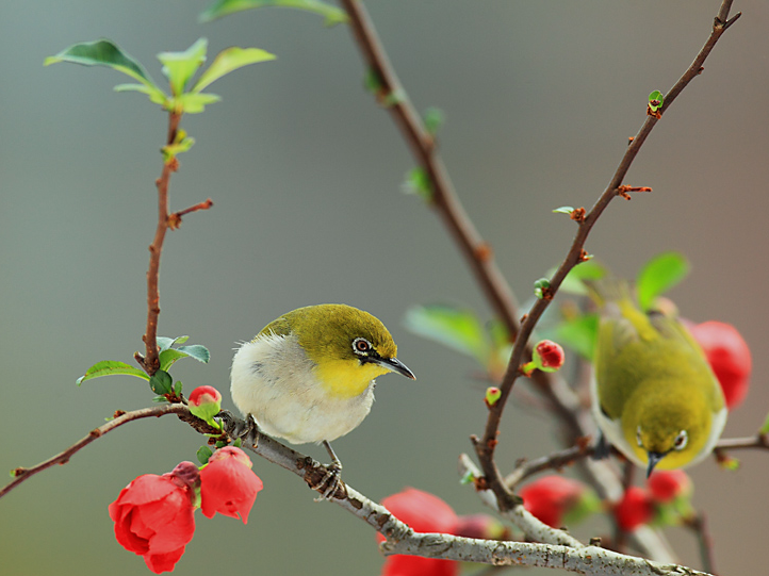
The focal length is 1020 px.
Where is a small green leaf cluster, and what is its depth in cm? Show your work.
Location: (172, 70)
Endpoints: (44, 60), (274, 58)
Size in the image = √((274 - 44)² + (60 - 58)²) = 230 px
Actual size ≈ 7.2 cm
Distance from the camera = focal length × actual size / size in the image = 1020 × 7.2 / 230 = 31.9 cm
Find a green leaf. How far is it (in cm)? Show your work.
Location: (113, 62)
Endpoints: (67, 48), (165, 94)
Size in the image = √((165 - 67)² + (94 - 48)²) = 108 px
Actual size ≈ 3.4 cm
Distance from the camera = focal length × actual size / size in the image = 1020 × 3.4 / 108 = 32.1 cm
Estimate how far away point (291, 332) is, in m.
0.442
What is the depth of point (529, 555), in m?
0.362
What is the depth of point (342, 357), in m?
0.416
